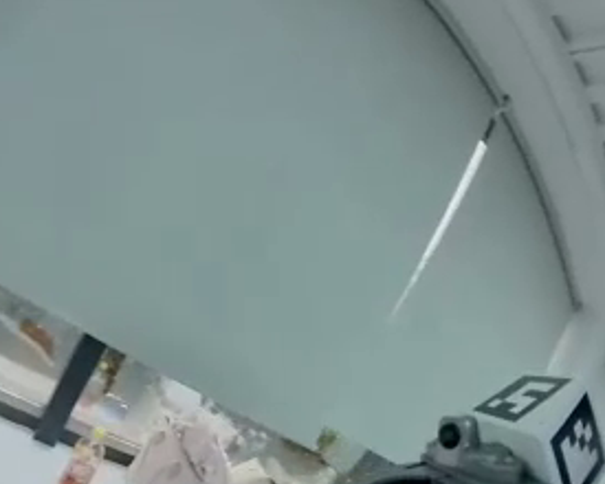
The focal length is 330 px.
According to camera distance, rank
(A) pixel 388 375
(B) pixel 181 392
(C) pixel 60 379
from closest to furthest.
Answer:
(C) pixel 60 379 → (B) pixel 181 392 → (A) pixel 388 375

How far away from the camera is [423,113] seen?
1.354 meters

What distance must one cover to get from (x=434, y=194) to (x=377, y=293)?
47.6 cm

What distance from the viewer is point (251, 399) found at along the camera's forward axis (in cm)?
97.0

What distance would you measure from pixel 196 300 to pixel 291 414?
1.740 feet

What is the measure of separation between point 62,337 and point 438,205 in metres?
1.479

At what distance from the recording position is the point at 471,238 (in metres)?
1.510

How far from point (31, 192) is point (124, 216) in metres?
0.254

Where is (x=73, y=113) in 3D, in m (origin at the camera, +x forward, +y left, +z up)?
(0.783, 0.569, 0.384)

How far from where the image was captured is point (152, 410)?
103.7cm

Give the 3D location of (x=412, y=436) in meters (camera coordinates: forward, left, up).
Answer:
(1.375, -0.559, -0.865)

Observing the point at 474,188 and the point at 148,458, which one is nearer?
the point at 148,458

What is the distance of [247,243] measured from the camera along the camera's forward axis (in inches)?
38.79

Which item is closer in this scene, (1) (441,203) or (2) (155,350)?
(2) (155,350)

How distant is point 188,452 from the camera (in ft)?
2.435

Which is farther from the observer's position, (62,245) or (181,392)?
(181,392)

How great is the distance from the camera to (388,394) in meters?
1.276

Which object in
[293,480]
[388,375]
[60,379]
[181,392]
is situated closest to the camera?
[60,379]

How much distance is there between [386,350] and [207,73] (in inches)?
43.95

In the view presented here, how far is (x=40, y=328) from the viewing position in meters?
0.863

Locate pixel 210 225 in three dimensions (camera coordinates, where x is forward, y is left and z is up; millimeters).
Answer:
(934, 254, 53)

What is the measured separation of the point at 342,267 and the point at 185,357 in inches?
23.22

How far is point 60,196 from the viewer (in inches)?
29.52
